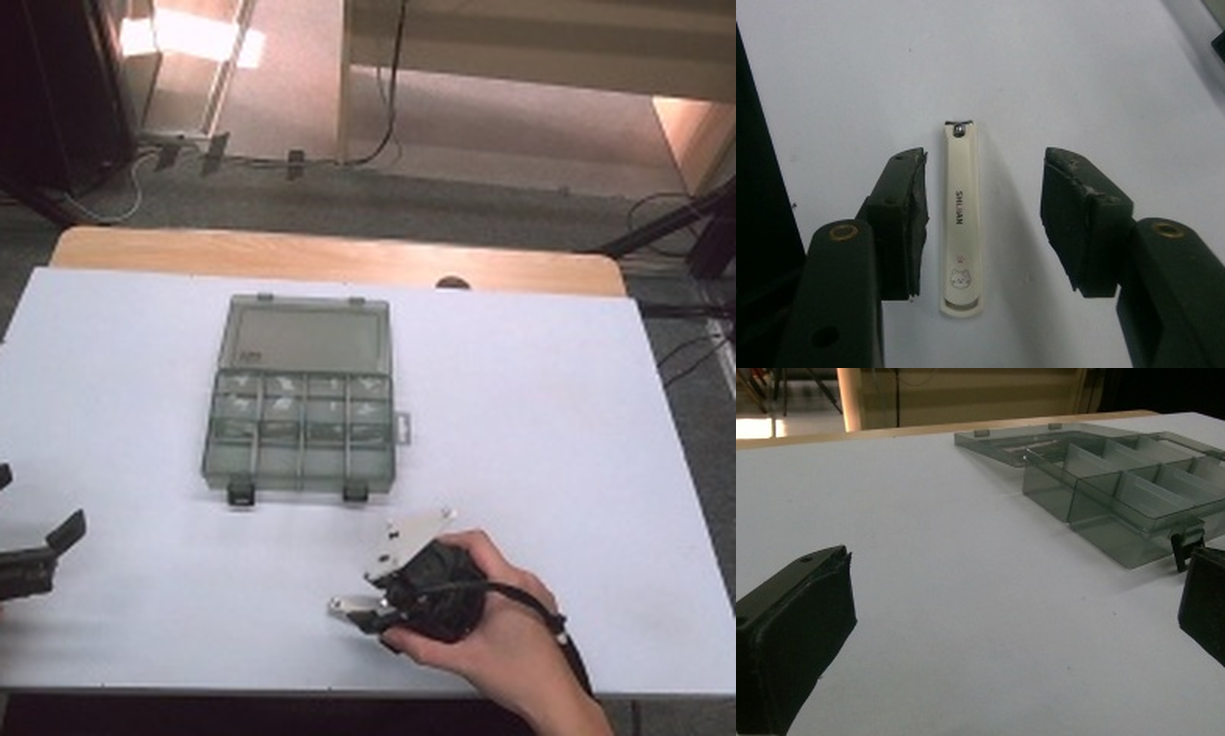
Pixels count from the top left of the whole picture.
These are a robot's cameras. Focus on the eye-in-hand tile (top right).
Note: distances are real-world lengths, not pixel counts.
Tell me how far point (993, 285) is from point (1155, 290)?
0.232 feet

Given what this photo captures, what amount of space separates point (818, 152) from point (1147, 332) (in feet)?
0.42

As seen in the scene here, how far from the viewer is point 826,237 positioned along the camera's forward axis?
6.9cm

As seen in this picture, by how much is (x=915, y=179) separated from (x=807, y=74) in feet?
0.31

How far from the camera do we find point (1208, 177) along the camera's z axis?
0.445 feet

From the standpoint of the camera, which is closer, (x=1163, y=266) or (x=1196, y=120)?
(x=1163, y=266)

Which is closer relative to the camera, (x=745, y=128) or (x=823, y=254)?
(x=823, y=254)

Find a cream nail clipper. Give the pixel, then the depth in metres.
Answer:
(960, 220), 0.120 metres

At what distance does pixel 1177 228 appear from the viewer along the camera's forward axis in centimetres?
7.4

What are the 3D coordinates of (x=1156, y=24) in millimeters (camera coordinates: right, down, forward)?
(76, -69, 151)

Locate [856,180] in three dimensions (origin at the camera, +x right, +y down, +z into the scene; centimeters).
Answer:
(-5.0, -0.1, 13.4)

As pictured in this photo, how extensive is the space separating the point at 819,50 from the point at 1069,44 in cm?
11.1

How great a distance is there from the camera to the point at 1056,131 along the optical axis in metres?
0.14

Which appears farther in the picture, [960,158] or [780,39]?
[780,39]

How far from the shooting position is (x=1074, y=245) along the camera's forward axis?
3.31 inches

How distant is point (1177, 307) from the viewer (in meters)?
0.06

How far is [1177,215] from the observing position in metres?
0.13

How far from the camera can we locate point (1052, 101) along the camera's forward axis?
0.14m
